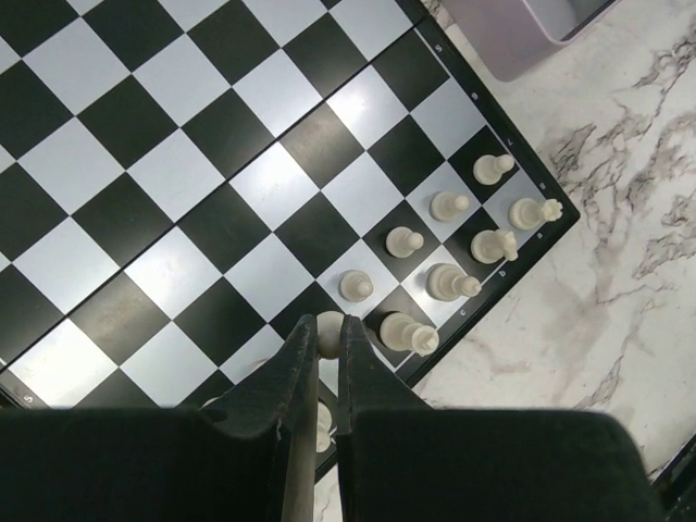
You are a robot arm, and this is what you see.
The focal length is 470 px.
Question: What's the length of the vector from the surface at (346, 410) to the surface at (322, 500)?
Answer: 20.6 cm

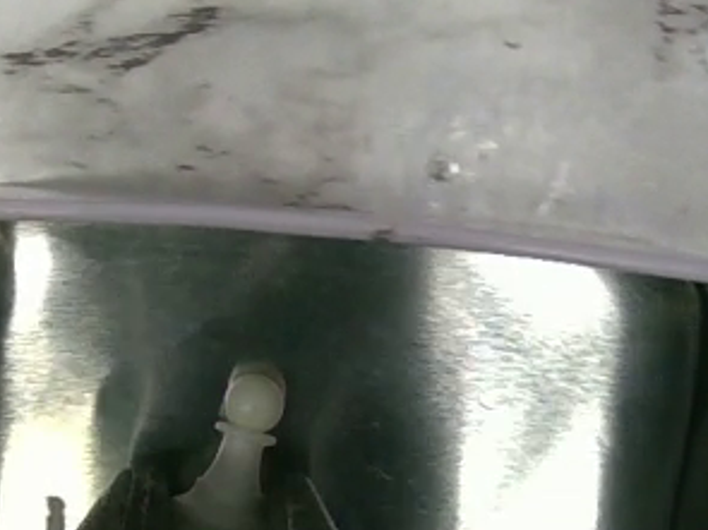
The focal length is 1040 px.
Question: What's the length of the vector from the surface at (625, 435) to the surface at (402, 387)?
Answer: 3.3 cm

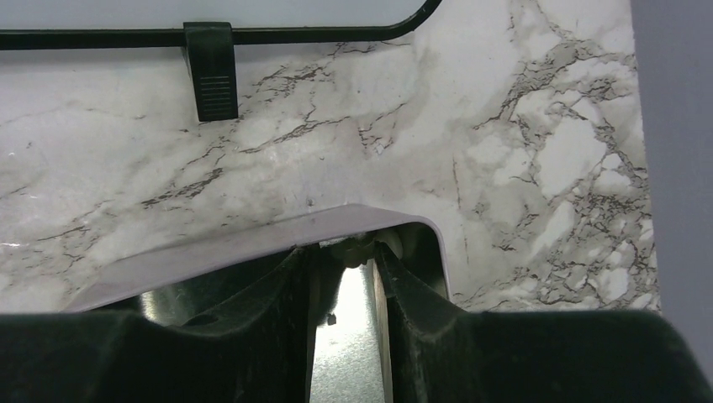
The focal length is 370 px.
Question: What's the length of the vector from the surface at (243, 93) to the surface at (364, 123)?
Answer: 5.2 cm

